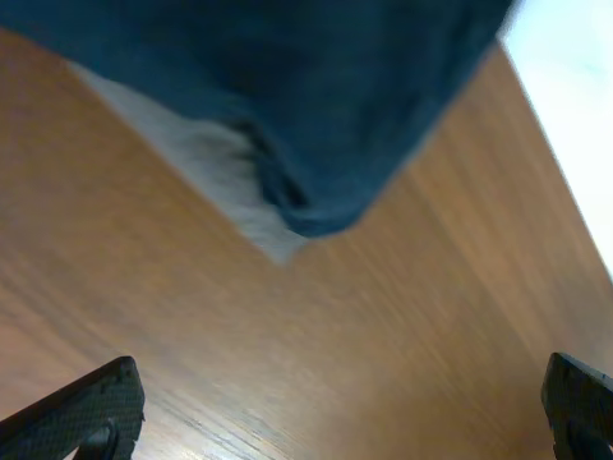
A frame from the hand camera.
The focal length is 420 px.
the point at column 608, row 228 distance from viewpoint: 42.0 centimetres
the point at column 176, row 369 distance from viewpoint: 31.3 centimetres
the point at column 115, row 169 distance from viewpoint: 27.7 centimetres
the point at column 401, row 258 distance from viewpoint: 36.6 centimetres
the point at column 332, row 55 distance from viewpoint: 27.5 centimetres
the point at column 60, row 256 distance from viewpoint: 27.5 centimetres
